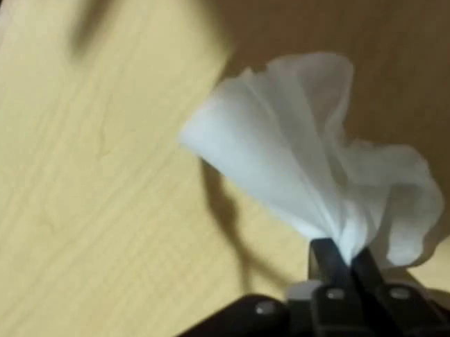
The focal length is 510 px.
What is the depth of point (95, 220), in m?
0.271
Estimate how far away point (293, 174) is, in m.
0.154
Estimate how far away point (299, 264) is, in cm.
19.9
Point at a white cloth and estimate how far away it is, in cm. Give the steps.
Position in the image: (350, 190)
Opposite edges: (235, 77), (429, 229)
Span in the image = sqrt((429 - 235)^2 + (229 - 77)^2) = 246 px
Physical span ≈ 7.8 cm
Distance = focal length * physical span / span in the image = 510 * 7.8 / 246 = 16.2 cm
